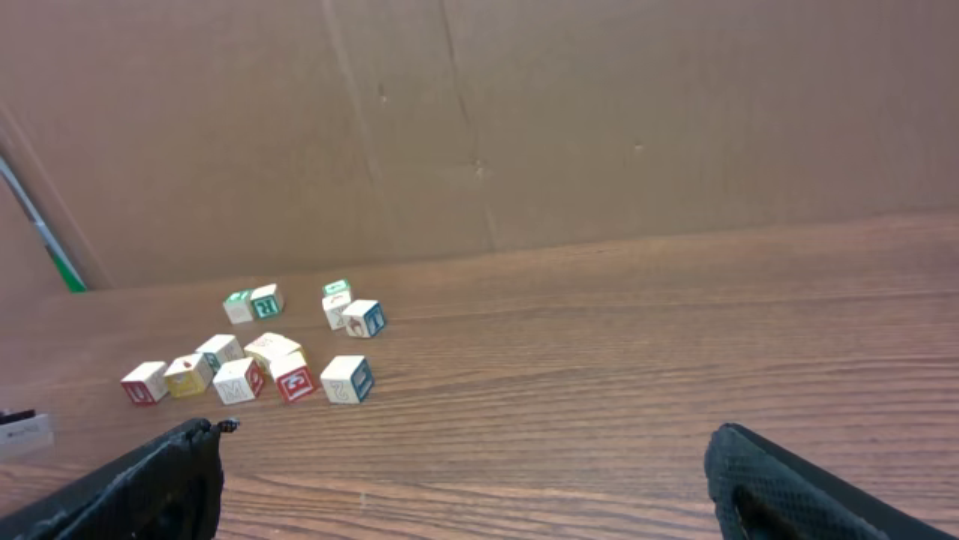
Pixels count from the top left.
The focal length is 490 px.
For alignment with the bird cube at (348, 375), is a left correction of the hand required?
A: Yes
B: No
A
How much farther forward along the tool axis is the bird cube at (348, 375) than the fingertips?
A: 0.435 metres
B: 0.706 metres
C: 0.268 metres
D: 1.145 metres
C
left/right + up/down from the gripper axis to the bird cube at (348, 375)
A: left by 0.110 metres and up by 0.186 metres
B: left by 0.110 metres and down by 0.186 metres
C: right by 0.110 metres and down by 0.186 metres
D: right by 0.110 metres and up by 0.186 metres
B
